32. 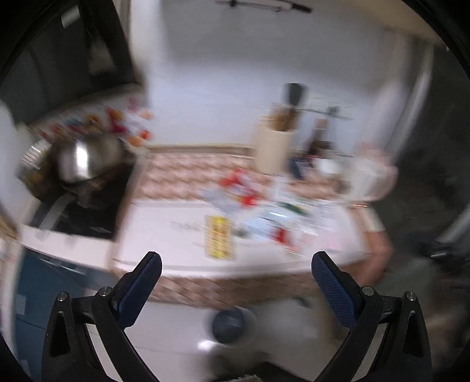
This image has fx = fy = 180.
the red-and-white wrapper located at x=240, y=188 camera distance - 26 in.
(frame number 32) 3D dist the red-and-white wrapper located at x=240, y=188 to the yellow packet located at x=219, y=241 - 9 in.
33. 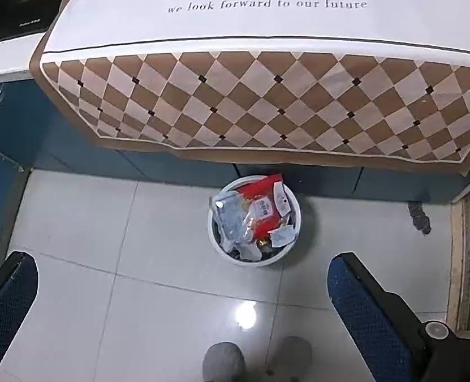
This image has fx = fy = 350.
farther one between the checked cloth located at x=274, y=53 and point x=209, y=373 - Point x=209, y=373.
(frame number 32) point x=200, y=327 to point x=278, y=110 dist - 45 in.
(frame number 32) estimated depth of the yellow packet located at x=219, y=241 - 20 in.
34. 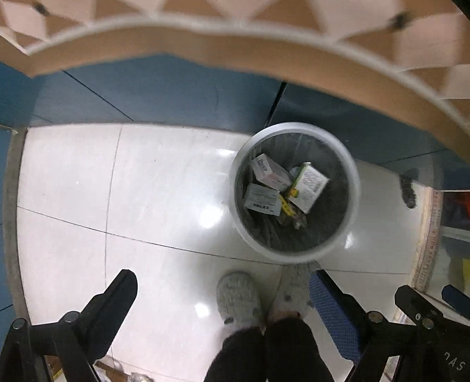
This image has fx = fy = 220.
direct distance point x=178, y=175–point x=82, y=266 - 18 in.
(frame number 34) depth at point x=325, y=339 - 21 in.
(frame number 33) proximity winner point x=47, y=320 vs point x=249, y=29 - Point x=249, y=29.
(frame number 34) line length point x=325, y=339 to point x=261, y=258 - 15 in.
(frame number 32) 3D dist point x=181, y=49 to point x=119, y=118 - 15 in.
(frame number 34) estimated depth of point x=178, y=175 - 23 in.
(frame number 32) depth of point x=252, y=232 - 21 in.
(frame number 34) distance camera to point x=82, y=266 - 22 in.
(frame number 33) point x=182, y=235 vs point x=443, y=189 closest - Point x=443, y=189.
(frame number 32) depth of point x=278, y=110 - 22 in.
